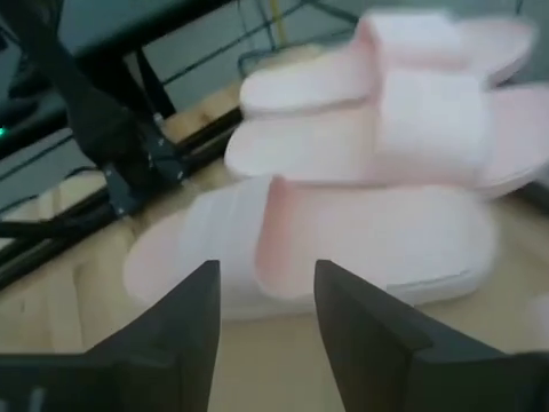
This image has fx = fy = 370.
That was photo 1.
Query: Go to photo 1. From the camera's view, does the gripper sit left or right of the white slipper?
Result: Left
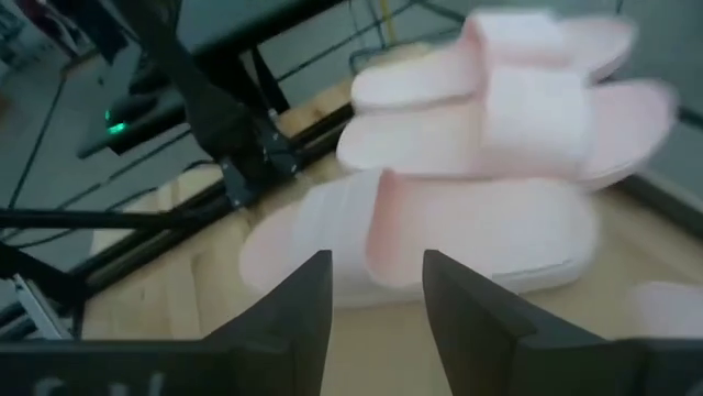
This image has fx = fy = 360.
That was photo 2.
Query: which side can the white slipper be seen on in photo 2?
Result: Right
